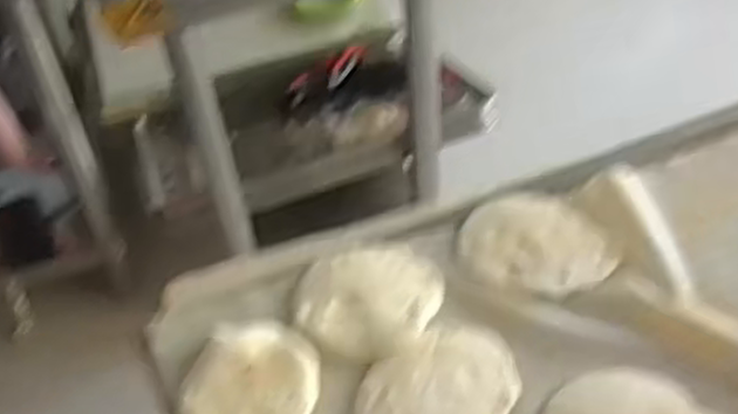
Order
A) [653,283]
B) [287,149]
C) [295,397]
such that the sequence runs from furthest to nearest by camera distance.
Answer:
[287,149] → [653,283] → [295,397]

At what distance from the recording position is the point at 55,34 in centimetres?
165.9

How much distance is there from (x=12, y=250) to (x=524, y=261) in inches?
47.01

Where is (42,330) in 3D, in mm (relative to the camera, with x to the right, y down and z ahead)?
(-570, 216, 1575)

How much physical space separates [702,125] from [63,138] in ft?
3.062

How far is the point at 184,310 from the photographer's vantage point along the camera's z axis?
0.619 m

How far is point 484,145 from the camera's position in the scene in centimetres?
147.1

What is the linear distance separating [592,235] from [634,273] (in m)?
0.038

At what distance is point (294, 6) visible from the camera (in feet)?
5.736

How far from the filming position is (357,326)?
23.35 inches

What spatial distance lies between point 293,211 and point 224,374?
1.098 meters

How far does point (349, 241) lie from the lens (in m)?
0.654

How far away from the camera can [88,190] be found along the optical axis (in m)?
1.422

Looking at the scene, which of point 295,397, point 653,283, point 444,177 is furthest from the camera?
point 444,177

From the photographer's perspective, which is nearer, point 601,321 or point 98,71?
point 601,321

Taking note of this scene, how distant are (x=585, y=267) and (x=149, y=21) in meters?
0.592

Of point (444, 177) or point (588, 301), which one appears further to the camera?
point (444, 177)

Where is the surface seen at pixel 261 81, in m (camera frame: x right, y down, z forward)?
(-0.215, -0.253, 1.803)

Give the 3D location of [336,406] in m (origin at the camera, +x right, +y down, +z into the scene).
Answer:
(-0.020, 0.123, 0.562)

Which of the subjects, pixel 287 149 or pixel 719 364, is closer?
pixel 719 364

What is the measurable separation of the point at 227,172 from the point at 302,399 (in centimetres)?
76.3

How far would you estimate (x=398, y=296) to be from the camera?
60.7 centimetres

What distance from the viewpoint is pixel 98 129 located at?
5.681 feet
